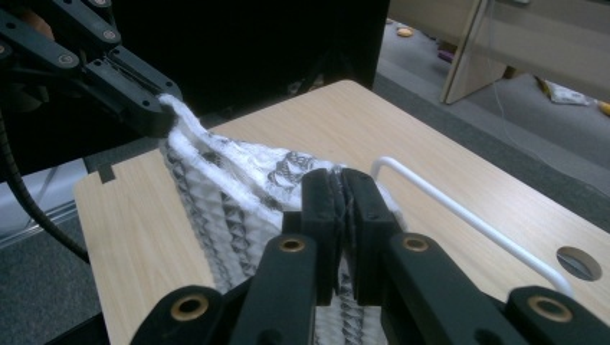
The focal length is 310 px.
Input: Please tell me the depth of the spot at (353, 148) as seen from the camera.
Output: Approximately 56.0 cm
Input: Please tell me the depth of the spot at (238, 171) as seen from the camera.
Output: Approximately 13.2 cm
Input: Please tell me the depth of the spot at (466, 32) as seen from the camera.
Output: Approximately 151.8 cm
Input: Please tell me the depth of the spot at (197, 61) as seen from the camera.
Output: Approximately 116.0 cm
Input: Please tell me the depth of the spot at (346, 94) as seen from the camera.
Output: Approximately 69.2 cm
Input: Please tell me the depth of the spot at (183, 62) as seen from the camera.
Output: Approximately 112.7 cm
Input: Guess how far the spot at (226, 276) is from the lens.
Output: Approximately 18.0 cm
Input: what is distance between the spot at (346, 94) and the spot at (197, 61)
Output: Approximately 71.9 cm
